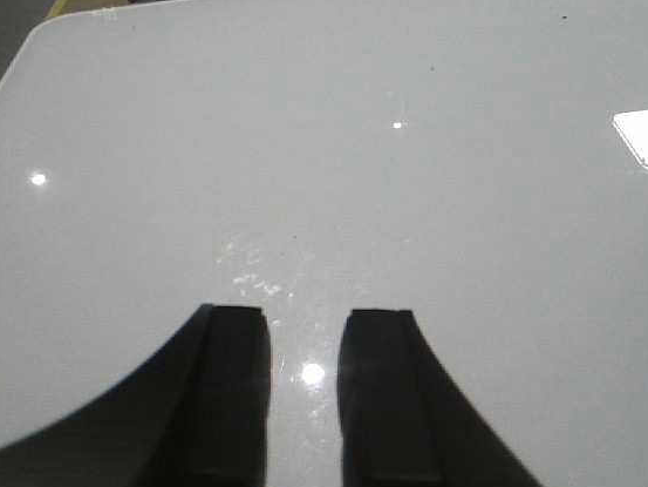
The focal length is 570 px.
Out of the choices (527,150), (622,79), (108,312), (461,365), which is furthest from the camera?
(622,79)

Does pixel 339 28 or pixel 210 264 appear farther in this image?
pixel 339 28

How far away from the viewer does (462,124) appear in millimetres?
506

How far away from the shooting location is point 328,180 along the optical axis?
0.473m

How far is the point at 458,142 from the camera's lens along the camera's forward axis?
1.603 feet

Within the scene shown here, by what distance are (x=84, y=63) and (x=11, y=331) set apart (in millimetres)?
381

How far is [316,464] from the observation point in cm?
31.6

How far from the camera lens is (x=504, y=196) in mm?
439

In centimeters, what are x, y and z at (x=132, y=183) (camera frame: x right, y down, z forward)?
(-16.7, -5.2, 49.8)

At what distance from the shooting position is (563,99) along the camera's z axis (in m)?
0.514

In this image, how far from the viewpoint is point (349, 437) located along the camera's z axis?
3.43 inches

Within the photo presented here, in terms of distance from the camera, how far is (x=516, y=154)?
47.0 cm

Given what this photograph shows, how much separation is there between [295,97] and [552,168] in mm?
248

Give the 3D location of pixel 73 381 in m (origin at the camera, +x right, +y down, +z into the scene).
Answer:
(-0.159, 0.087, 0.367)

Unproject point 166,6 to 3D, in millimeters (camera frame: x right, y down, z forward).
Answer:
(-208, -314, 747)

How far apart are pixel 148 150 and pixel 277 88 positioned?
0.146 metres

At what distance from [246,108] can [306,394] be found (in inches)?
12.48

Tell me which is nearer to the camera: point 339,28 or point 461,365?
point 461,365

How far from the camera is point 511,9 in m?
0.637

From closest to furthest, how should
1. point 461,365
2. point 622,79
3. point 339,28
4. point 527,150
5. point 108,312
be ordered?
1. point 461,365
2. point 108,312
3. point 527,150
4. point 622,79
5. point 339,28

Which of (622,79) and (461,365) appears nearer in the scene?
(461,365)

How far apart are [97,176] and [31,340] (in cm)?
17.3

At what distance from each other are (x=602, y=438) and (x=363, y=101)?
1.148ft
